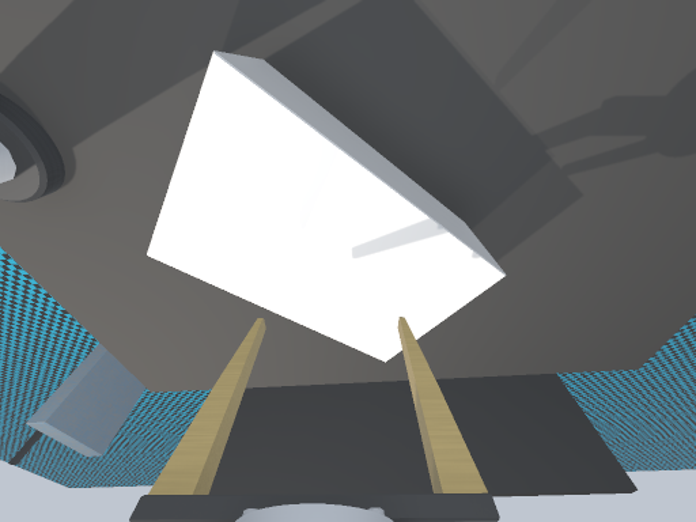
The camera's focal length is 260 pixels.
What left-right shift would put the TCP in line with the surface at <477, 34>? A rough figure will do. Tell me briefly.
Best guess: 10cm to the right.

Say whether the box located at <310, 216> is left of the gripper.
yes

Which one's nearer to the gripper jaws — the surface at <393, 271> or the surface at <654, 279>? Tell me briefly.
the surface at <393, 271>

How far should I advance the hand so its fingertips are level with the box located at <310, 216>? A rough figure will do. Tell me briefly.
4cm from the fingertips.

